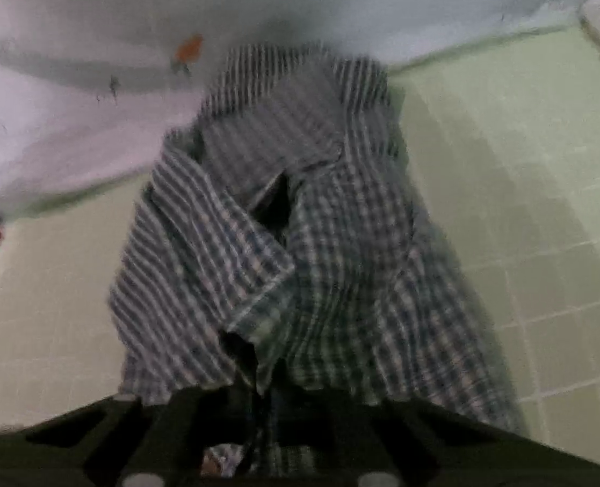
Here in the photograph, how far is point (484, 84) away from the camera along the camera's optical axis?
0.373m

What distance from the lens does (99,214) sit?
1.523 feet

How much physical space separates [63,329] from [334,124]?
0.320 m

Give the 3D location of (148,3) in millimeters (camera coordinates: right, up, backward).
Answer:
(-183, 312, -422)

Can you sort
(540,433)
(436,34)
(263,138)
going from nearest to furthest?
(540,433), (263,138), (436,34)

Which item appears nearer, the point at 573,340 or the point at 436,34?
the point at 573,340

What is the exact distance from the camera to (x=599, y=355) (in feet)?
0.564

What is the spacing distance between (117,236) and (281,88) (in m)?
0.239

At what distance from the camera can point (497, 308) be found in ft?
0.711

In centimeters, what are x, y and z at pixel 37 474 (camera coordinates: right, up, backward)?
(-4.2, -3.7, -4.7)

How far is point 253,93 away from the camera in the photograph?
0.452 m

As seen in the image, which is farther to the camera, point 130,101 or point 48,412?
point 130,101

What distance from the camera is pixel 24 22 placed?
15.70 inches

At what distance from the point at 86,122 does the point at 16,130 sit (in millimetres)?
124

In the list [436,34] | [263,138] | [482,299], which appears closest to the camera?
[482,299]

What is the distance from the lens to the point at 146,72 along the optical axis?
0.491 metres

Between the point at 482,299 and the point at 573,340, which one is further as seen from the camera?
the point at 482,299

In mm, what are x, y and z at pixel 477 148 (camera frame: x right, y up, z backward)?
(151, 82, -312)

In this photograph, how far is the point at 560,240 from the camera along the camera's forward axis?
9.00 inches

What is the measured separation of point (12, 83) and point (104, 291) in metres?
0.389

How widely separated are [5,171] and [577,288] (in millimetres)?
710

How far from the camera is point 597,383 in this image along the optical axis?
0.164 metres

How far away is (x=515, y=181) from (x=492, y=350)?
14.1 cm
